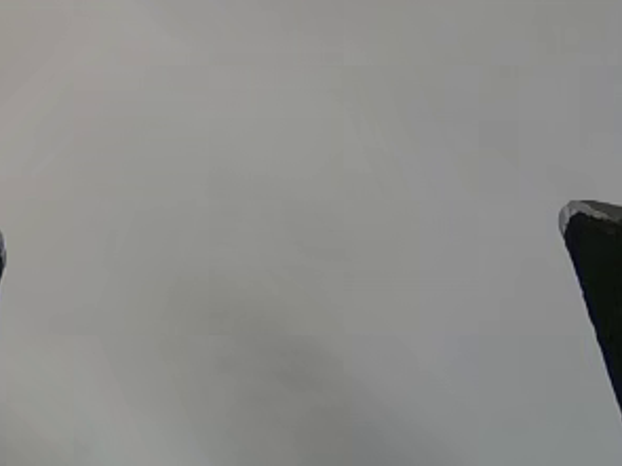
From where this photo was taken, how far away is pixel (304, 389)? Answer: The camera is 171 millimetres from pixel (304, 389).
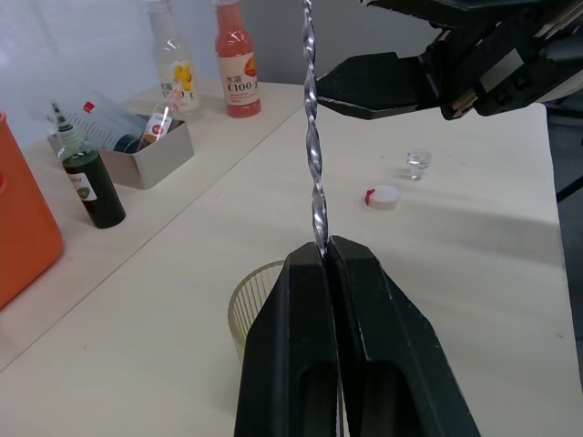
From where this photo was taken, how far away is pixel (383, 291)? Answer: The camera is 69 millimetres from pixel (383, 291).
